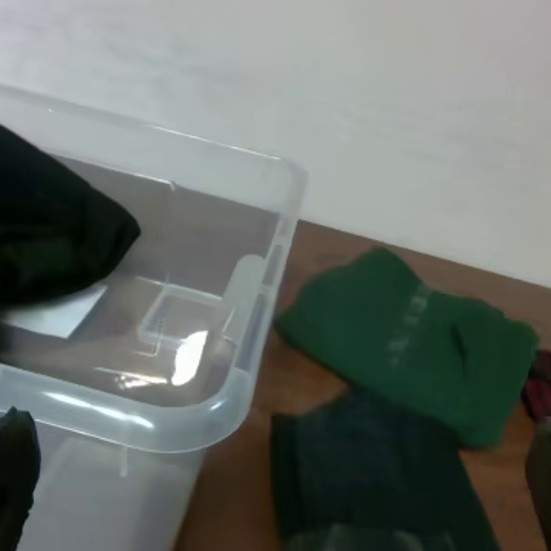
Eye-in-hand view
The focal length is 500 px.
- From the point of view of a person staring straight into this camera, is the black garment near 369,473 toward their left or right? Answer in JSON.
- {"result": "left"}
- Which side of the frame, right or left, is free of the black garment near 369,473? Answer in JSON.
- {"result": "left"}
